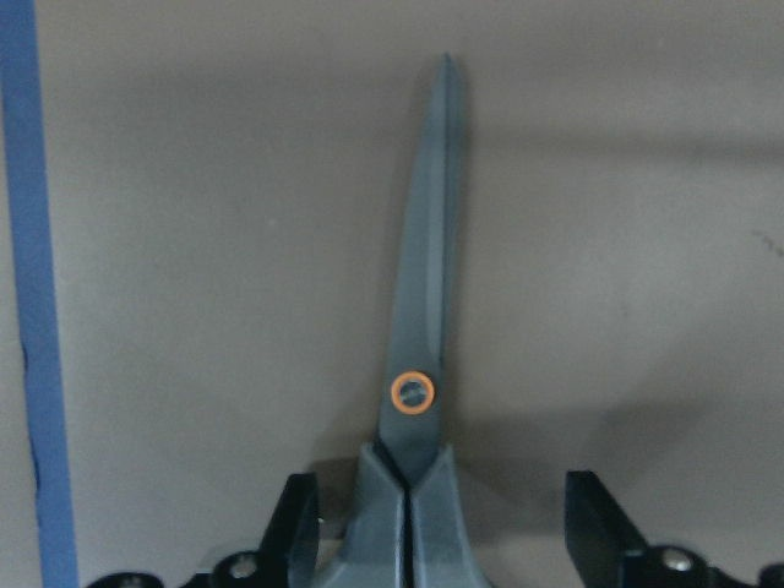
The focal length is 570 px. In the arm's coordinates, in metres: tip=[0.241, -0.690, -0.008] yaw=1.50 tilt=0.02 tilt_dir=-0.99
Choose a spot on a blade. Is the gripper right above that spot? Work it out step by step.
Blade: at (409, 437)
Going straight down, the gripper lands at: (439, 499)
Offset right in the image ≈ -0.009 m
Offset up in the image ≈ 0.025 m
Image right, in the arm's axes = (cos(yaw), sin(yaw)) = (cos(1.50), sin(1.50)) = (0.071, 0.997)
Image up, in the arm's axes = (-sin(yaw), cos(yaw)) = (-0.997, 0.071)
Move = offset right × image right + offset up × image up = -0.009 × (0.071, 0.997) + 0.025 × (-0.997, 0.071) = (-0.026, -0.007) m
Target = tip + move = (0.241, -0.690) + (-0.026, -0.007) = (0.215, -0.697) m
Length of the move = √((-0.026)² + (-0.007)²) = 0.027 m
Lined up (within 0.02 m)? 0.027 ≥ 0.02, so no
